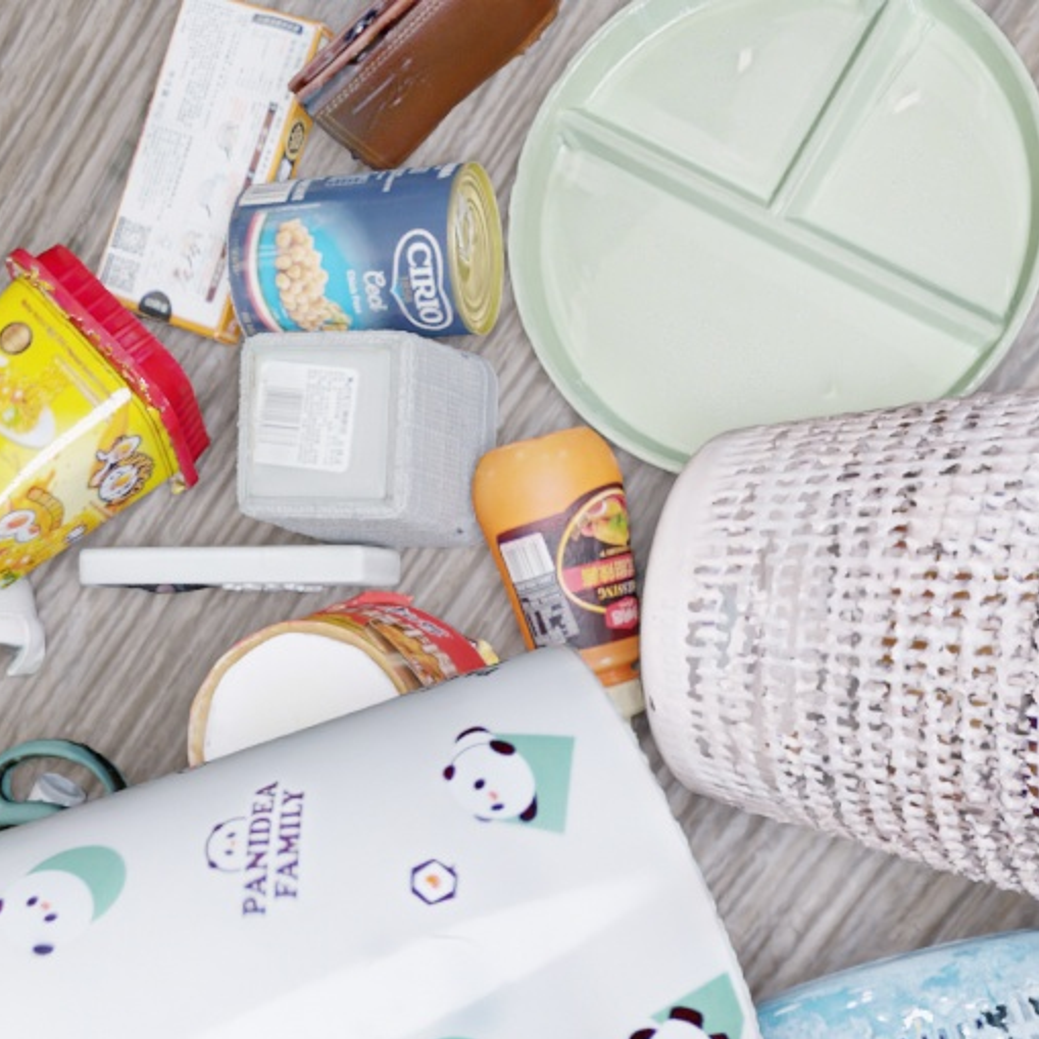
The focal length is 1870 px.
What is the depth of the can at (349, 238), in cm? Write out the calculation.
Edges: (227, 248), (503, 248)
Actual size parallel to the image plane ~ 12.5 cm
Size in the image = 503 - 227 = 276 px
Depth = focal length * actual size / size in the image = 1870 * 12.5 / 276 = 84.7 cm
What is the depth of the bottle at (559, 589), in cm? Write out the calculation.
Edges: (551, 433), (625, 718)
Actual size parallel to the image plane ~ 13.1 cm
Size in the image = sqrt((625 - 551)**2 + (718 - 433)**2) = 294 px
Depth = focal length * actual size / size in the image = 1870 * 13.1 / 294 = 83.3 cm
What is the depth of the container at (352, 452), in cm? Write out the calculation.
Edges: (237, 439), (496, 439)
Actual size parallel to the image plane ~ 11.5 cm
Size in the image = 496 - 237 = 259 px
Depth = focal length * actual size / size in the image = 1870 * 11.5 / 259 = 83.0 cm
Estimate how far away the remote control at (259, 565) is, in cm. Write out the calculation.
Edges: (79, 567), (401, 567)
Actual size parallel to the image plane ~ 15.3 cm
Size in the image = 401 - 79 = 322 px
Depth = focal length * actual size / size in the image = 1870 * 15.3 / 322 = 88.9 cm
